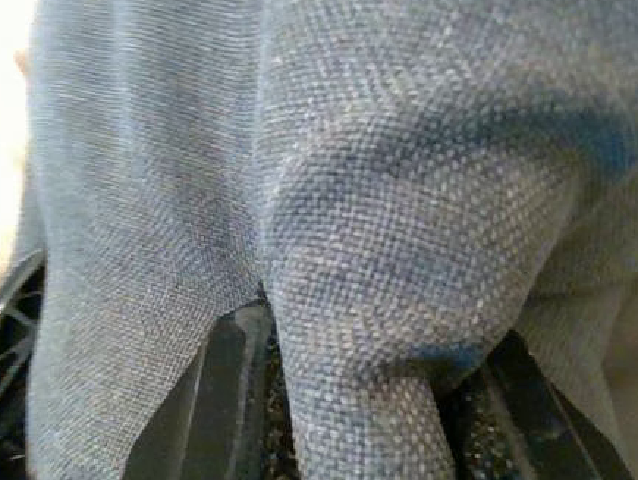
What distance separates the surface at column 219, row 175 from the camera?
Roughly 10.0 cm
Distance from camera: which is greater, the surface at column 198, row 328 or the surface at column 379, row 385?
The surface at column 198, row 328
How far away does the surface at column 185, row 247 sit from the point where this was shot?
Roughly 10.3 cm
Estimate depth: the surface at column 618, row 33.
Roughly 6.3 cm
Let me know the depth of the surface at column 148, row 442.
Roughly 6.2 cm
Distance of the surface at column 363, row 470 from the lens?
Roughly 5.8 cm
If I drew a straight line from the surface at column 618, row 33 to the surface at column 148, row 442, how long would it be?
Roughly 6.5 cm
